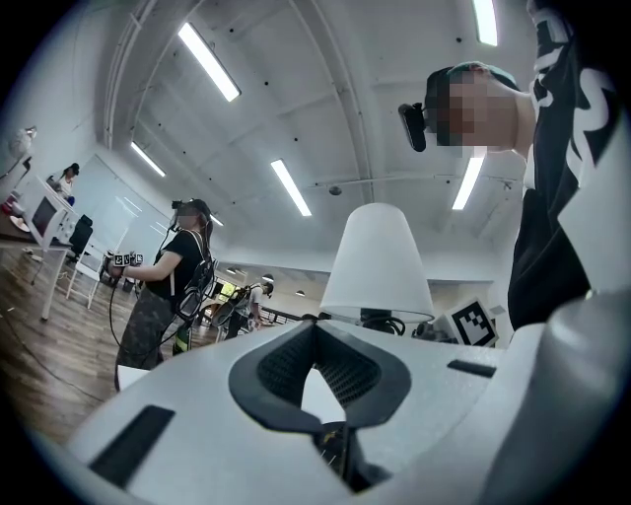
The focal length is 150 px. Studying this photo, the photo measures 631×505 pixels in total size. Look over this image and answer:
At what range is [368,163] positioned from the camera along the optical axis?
2.004 metres

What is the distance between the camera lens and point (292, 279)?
6047 mm

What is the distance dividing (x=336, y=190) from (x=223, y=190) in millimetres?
3556

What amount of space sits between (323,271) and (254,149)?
3.024m

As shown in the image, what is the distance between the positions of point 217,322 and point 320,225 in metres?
3.289

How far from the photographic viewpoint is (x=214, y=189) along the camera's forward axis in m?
3.740

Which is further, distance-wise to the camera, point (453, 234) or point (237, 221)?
point (237, 221)

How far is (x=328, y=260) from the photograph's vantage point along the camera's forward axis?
3562 mm

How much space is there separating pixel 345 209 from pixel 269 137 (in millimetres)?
2187

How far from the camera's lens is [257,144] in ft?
7.756

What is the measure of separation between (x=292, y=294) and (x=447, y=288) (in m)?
6.015

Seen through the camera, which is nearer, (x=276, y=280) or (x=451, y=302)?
(x=451, y=302)

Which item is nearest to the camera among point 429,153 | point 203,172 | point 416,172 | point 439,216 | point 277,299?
point 429,153

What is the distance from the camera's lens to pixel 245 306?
88.06 inches

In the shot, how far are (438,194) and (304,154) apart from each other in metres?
2.588

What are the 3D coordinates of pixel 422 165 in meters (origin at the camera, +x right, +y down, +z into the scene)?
(1.725, -1.392, 1.896)

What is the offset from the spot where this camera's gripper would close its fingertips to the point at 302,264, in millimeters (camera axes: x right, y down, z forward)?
(-344, 289, 3677)

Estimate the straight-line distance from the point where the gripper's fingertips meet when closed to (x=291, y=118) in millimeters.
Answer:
2766

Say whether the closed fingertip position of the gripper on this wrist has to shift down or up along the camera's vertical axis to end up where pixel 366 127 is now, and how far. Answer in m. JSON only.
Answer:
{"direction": "up", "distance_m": 1.802}

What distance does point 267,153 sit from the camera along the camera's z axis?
2517 millimetres

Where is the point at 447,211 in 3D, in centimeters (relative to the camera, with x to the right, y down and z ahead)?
(271.9, -82.6, 243.0)

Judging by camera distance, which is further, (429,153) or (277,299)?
(277,299)

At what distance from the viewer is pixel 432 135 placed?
145.4cm

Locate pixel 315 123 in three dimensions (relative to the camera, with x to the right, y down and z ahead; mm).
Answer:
(-4, -1949, 1861)

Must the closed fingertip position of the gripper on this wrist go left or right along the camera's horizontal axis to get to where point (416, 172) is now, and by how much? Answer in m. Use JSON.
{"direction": "right", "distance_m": 1.683}

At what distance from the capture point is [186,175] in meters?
3.239

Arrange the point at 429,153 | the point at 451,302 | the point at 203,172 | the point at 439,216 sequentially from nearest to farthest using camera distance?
the point at 429,153, the point at 439,216, the point at 203,172, the point at 451,302
